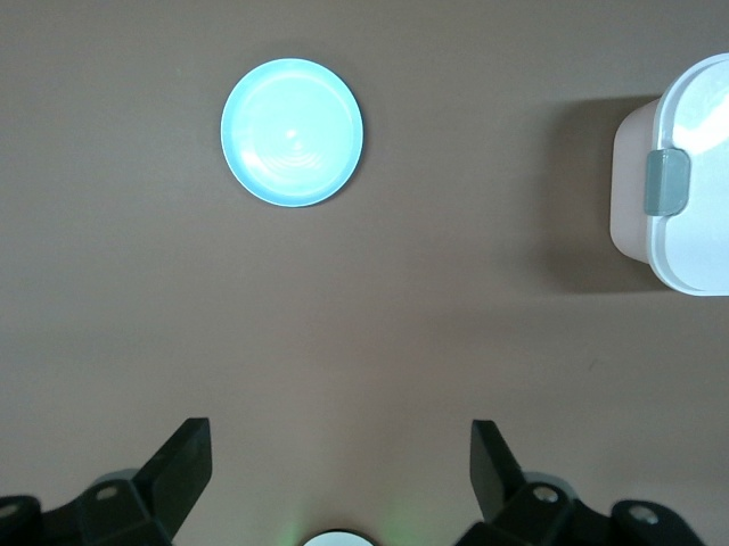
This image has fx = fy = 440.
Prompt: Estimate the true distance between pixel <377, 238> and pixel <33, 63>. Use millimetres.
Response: 507

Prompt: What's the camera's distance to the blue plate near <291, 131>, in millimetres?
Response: 579

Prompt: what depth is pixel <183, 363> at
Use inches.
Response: 25.5

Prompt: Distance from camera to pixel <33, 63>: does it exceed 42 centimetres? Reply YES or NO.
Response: YES

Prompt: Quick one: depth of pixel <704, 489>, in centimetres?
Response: 66.3

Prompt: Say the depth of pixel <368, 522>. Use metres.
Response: 0.688

